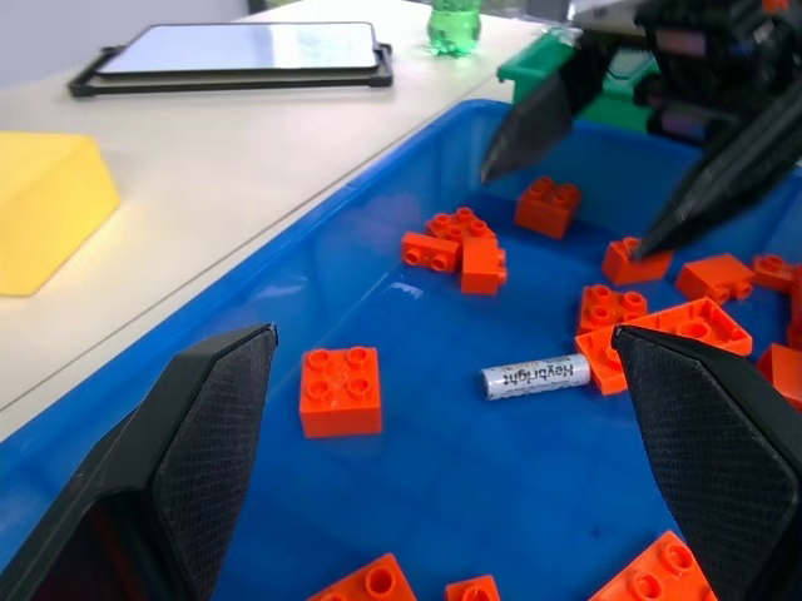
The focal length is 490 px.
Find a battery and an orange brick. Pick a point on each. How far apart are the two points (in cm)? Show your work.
Battery: pixel (558, 372), depth ≈ 20.7 cm
Orange brick: pixel (341, 387), depth ≈ 19.4 cm
Offset in the image plane ≈ 9.0 cm
Depth offset = 20.7 - 19.4 = 1.3 cm
Distance = sqrt(offset in the image plane^2 + depth offset^2) = sqrt(9.0^2 + 1.3^2) = 9.1 cm
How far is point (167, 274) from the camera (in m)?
0.280
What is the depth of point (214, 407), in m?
0.072
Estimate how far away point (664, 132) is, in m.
0.203
